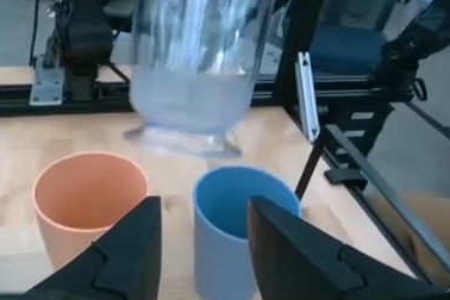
* **left/right shift for the small orange cup at (89,204):** left by 0.074 meters
* **the small orange cup at (89,204) forward separation from the gripper tips along the tool axis:** 0.173 meters
